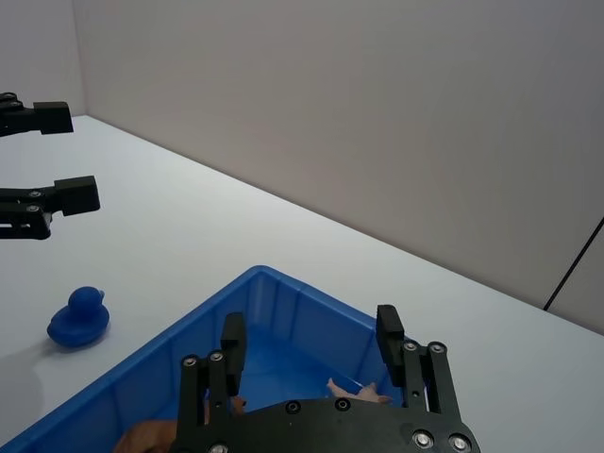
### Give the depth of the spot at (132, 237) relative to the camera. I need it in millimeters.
about 489 millimeters

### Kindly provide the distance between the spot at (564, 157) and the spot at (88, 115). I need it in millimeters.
about 940 millimeters

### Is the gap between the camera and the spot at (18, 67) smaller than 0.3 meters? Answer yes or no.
no

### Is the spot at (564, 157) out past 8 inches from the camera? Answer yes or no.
yes

